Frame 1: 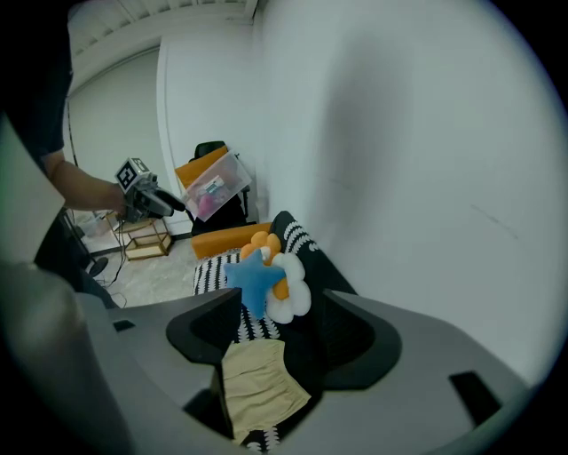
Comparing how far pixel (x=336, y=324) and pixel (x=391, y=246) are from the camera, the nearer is pixel (x=336, y=324).
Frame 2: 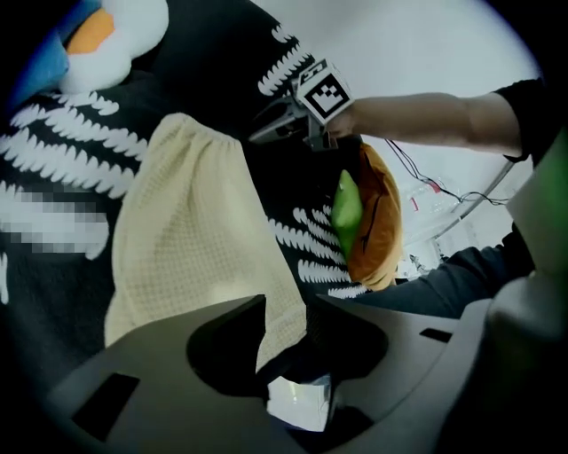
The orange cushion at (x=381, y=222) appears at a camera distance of 30.9 cm.
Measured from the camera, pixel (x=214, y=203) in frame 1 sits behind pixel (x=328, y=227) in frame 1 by 54.4 cm.
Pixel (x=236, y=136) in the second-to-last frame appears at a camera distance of 123.5 cm.
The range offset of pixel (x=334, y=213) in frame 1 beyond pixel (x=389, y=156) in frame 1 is 22.2 cm.
